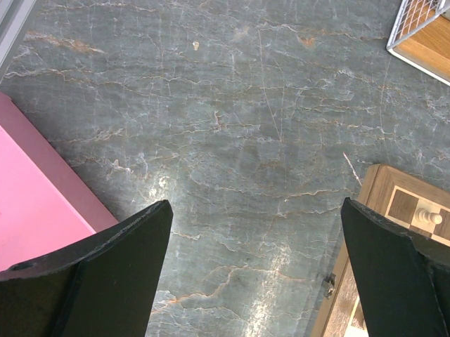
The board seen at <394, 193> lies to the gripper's right.
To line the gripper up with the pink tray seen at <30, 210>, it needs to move 21.2 centimeters to the left.
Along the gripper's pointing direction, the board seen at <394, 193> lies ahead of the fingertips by 10.9 centimeters.
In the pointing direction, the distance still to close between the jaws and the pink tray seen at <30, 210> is 6.9 centimeters.
